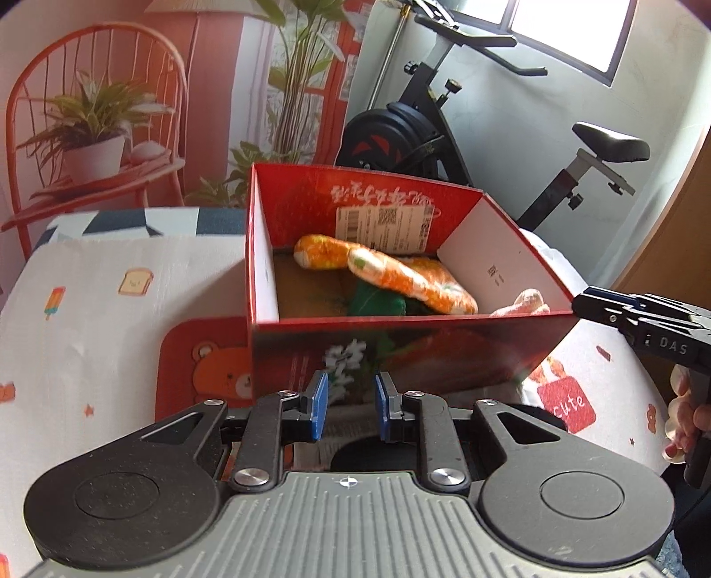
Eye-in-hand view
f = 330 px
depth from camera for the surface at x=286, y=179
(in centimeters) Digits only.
35.2
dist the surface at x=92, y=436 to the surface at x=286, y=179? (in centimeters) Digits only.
33.2
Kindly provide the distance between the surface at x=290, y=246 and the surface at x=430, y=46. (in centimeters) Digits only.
127.8
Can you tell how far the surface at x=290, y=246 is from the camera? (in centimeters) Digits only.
41.5
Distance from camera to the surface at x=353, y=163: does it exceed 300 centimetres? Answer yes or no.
No.
